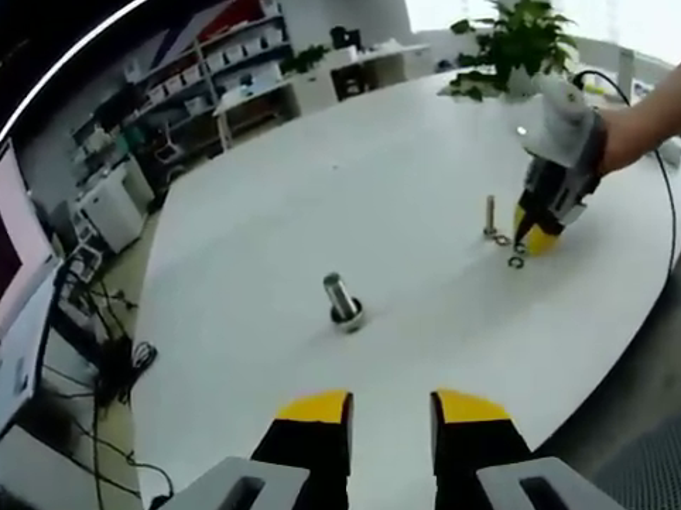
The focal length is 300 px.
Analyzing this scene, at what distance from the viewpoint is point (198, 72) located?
3753 mm

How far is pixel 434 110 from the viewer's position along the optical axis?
0.750 m

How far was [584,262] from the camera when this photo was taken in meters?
0.267

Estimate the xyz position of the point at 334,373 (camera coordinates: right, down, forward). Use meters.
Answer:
(-0.009, 0.117, 0.281)

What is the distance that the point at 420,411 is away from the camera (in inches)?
8.88

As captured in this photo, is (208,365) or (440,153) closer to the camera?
(208,365)

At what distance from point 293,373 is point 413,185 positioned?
1.143ft

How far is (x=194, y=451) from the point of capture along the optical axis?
251mm

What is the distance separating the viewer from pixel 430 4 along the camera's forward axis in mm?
2671

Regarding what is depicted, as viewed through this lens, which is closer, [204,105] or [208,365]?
[208,365]

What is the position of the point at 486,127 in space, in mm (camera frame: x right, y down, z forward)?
(328, -300, 590)

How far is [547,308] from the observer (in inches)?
9.79

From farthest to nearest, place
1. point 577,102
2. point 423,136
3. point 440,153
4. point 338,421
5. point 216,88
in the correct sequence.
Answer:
point 216,88 → point 423,136 → point 440,153 → point 577,102 → point 338,421

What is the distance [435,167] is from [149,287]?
1.983 feet

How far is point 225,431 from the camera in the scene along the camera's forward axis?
26.2 centimetres

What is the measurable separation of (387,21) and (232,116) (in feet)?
9.101

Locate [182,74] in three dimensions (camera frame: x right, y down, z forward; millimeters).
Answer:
(-2659, -2852, 3686)

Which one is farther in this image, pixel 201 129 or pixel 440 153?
pixel 201 129

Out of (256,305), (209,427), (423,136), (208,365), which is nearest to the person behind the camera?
(209,427)

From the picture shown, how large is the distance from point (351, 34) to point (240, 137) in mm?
2102

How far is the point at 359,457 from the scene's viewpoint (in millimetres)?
212

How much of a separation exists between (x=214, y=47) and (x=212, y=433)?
528.3 cm

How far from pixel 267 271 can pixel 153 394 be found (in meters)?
0.252
